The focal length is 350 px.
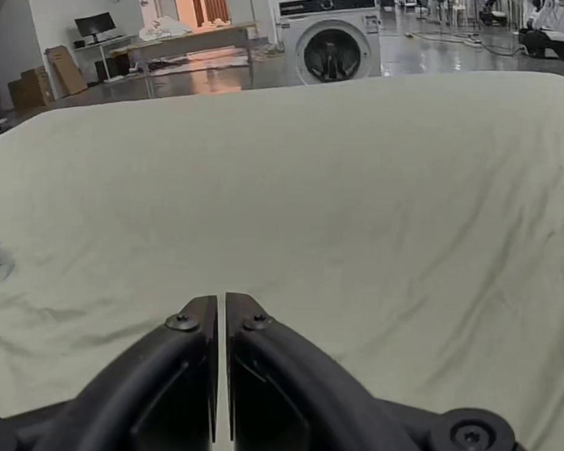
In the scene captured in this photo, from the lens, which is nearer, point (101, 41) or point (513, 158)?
point (513, 158)

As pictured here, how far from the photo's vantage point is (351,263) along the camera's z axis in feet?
1.16

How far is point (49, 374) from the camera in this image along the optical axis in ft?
0.83

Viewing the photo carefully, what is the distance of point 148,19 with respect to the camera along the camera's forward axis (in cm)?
559.5

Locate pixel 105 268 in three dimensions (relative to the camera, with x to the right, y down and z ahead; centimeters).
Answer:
(-20.2, 5.8, 37.4)

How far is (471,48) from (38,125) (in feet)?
18.14

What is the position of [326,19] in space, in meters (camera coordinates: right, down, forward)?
(0.292, -1.160, 1.757)

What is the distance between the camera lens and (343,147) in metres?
0.57

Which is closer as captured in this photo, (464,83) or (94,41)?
(464,83)

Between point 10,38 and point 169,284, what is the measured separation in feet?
21.10

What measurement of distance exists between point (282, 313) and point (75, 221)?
34.8cm

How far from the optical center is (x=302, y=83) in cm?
200.9

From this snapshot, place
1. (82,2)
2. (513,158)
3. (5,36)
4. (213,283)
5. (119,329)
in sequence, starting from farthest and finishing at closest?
(82,2)
(5,36)
(513,158)
(213,283)
(119,329)

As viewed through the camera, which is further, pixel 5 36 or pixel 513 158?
pixel 5 36

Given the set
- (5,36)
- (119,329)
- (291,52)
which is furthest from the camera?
(5,36)

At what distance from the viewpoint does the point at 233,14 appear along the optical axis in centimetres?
598.1

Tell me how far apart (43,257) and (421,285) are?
44.7 cm

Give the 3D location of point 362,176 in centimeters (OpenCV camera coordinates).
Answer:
(11.6, -6.7, 49.2)

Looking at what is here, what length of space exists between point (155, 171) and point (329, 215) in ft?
1.07

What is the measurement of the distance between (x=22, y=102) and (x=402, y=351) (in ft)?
20.89

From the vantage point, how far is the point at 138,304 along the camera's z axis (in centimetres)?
32.7

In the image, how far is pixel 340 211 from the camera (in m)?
0.43

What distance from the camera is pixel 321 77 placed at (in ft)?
6.71
